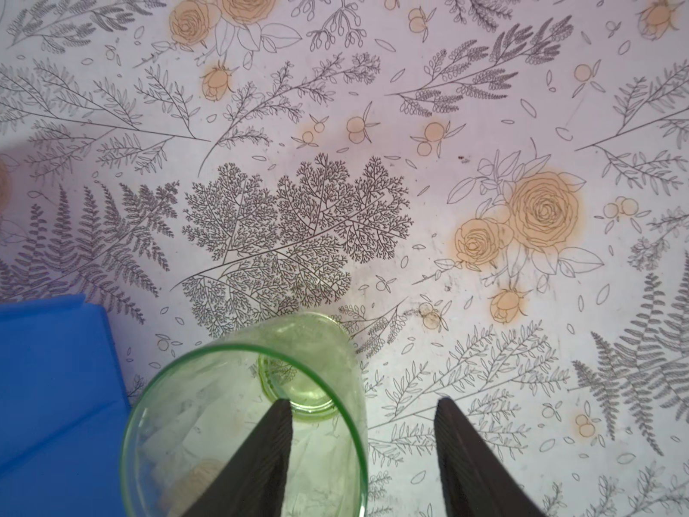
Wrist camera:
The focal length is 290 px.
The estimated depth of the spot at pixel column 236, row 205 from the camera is 0.19 metres.
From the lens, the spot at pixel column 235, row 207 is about 0.19 metres away.
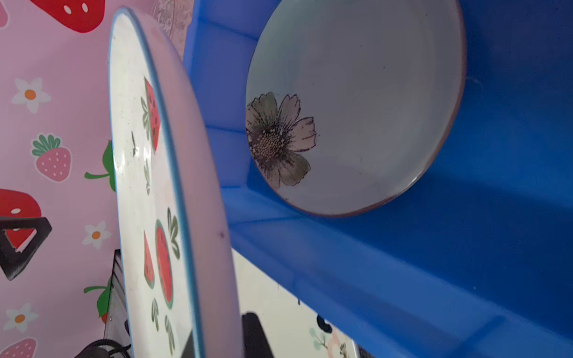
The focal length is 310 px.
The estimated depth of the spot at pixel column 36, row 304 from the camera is 0.61 metres.
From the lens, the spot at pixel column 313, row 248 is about 0.24 metres away.
